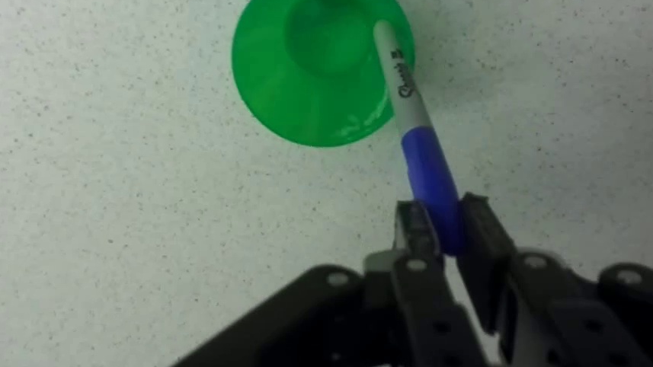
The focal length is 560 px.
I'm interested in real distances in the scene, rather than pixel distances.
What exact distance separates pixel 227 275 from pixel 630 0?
29.1 cm

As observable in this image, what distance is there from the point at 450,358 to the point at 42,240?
34.1 cm

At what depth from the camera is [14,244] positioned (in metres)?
0.366

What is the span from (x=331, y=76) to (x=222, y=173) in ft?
0.349

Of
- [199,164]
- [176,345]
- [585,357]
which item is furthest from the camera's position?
[176,345]

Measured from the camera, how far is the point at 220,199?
13.82 inches

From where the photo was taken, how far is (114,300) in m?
0.383

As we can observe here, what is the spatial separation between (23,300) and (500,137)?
0.331 meters

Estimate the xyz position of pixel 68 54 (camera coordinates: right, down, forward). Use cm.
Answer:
(-14.4, -7.2, 31.4)

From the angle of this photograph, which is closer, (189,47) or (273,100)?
(273,100)

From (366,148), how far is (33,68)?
19.6 cm

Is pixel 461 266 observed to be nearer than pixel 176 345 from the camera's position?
Yes

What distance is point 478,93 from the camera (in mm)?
320

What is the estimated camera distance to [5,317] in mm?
390

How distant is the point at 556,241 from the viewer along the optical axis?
0.360 m

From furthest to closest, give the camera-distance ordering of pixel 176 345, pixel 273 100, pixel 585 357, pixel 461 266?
pixel 176 345 > pixel 273 100 > pixel 461 266 > pixel 585 357

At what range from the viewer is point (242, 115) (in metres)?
0.328

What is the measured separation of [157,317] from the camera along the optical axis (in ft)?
1.276

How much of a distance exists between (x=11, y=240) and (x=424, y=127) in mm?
298

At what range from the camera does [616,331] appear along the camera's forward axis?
0.316 ft

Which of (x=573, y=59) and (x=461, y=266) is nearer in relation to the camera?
(x=461, y=266)

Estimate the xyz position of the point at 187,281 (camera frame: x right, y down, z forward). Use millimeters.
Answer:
(-93, 65, 376)

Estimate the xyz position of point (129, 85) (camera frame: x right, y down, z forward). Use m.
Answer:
(-0.113, -0.056, 0.322)
